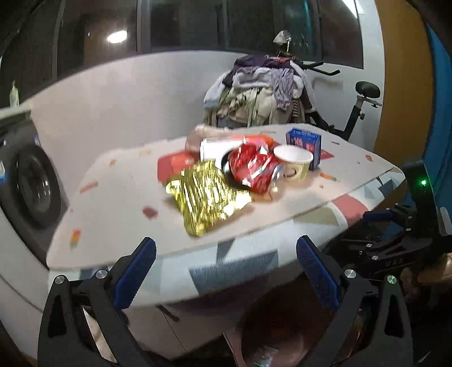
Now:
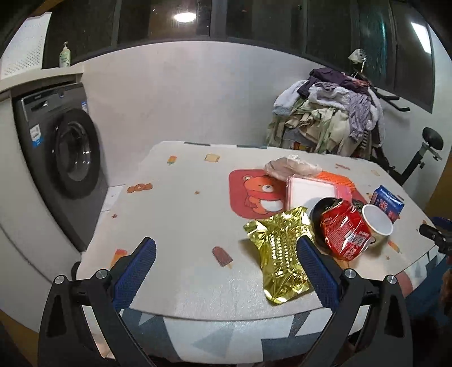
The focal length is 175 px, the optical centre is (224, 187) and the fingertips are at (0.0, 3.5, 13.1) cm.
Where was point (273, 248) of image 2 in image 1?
[187, 193]
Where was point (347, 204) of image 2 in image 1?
[253, 146]
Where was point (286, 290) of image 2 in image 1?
[203, 223]
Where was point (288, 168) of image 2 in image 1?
[200, 137]
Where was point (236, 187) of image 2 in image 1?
[163, 166]
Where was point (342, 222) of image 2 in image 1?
[250, 161]
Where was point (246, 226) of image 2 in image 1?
[164, 184]
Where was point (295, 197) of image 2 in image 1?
[206, 155]
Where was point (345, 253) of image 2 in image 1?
[257, 184]
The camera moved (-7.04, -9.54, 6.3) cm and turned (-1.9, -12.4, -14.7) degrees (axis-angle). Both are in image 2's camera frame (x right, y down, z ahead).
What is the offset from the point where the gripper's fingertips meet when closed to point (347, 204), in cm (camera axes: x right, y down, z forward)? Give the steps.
In image 1: (253, 146)
Lens distortion: too large to triangulate
Estimated depth ≈ 23.8 cm
Right of the camera ≈ 20.4 cm
Down from the camera ≈ 2.8 cm
Offset = (right, down, depth) - fingertips = (20.4, 2.8, 23.8) - (0.0, 3.5, 13.1) = (20.4, -0.7, 10.7) cm
Is that point where the fingertips would close? no
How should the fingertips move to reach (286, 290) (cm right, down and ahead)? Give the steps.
In image 1: (203, 223)
Lens distortion: too large to triangulate
Estimated depth ≈ 19.2 cm
Right of the camera ≈ 8.2 cm
Down from the camera ≈ 13.7 cm
Offset = (right, down, depth) - fingertips = (8.2, 13.7, 19.2) - (0.0, 3.5, 13.1) = (8.2, 10.2, 6.1) cm
Is that point where the fingertips would close? no
